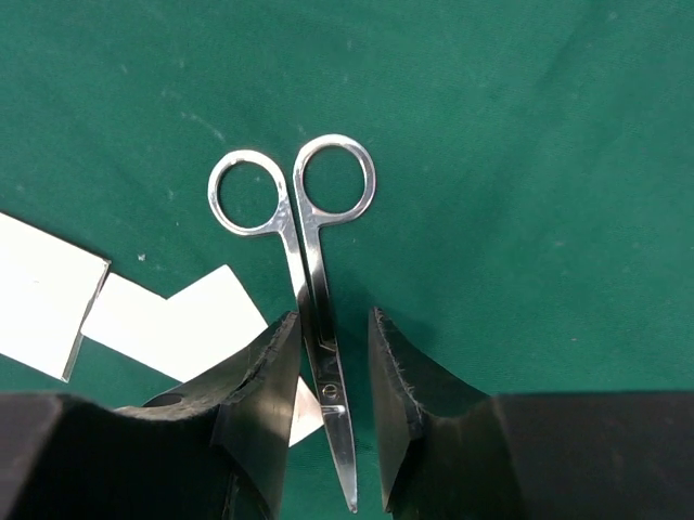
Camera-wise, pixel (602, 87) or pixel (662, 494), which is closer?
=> Pixel (662, 494)
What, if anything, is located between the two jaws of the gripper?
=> A pair of metal scissors
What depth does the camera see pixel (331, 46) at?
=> Roughly 124 mm
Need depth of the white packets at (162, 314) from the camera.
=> Roughly 145 mm
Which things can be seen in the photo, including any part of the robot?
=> Scissors, flat white pieces, black gripper jaws
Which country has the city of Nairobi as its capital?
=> Kenya
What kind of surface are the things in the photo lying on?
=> A plain green surface
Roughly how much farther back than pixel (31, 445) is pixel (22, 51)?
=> Roughly 96 mm
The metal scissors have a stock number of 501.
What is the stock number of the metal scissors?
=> 501
